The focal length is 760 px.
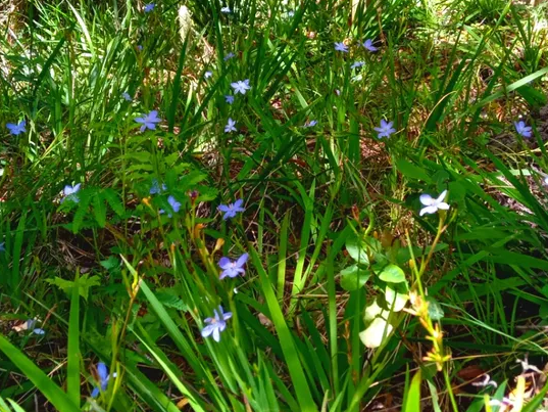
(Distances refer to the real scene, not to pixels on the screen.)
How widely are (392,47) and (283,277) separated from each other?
111 centimetres

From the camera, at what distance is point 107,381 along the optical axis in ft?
3.69

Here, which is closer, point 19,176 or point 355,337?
point 355,337

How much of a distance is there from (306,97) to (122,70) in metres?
0.60

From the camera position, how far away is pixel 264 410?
1.11 metres

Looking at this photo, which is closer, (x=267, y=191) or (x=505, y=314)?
(x=505, y=314)

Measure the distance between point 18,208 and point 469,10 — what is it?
1879 mm

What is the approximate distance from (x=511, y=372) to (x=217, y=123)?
1.01 meters

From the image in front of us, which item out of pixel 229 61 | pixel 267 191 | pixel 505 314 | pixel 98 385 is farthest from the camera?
pixel 229 61

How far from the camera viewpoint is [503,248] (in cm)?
158

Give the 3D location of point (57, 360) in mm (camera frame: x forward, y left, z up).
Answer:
(1491, 410, -288)

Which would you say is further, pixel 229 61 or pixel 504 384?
pixel 229 61

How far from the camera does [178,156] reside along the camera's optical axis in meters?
1.71

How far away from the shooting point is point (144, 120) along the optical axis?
185 centimetres

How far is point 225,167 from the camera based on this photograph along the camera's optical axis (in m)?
1.90

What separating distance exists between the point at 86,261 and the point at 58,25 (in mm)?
1365

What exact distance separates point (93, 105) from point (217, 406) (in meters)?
1.23

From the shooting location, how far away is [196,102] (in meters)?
2.16

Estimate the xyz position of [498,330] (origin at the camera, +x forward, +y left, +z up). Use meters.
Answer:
(1.38, -0.41, -0.22)

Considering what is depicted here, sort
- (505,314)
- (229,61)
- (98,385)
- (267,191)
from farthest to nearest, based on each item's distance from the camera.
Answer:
(229,61)
(267,191)
(505,314)
(98,385)

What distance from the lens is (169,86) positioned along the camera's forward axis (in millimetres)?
2281

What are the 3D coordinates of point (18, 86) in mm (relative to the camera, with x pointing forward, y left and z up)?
(2506, 842, 399)

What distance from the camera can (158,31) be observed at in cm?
260
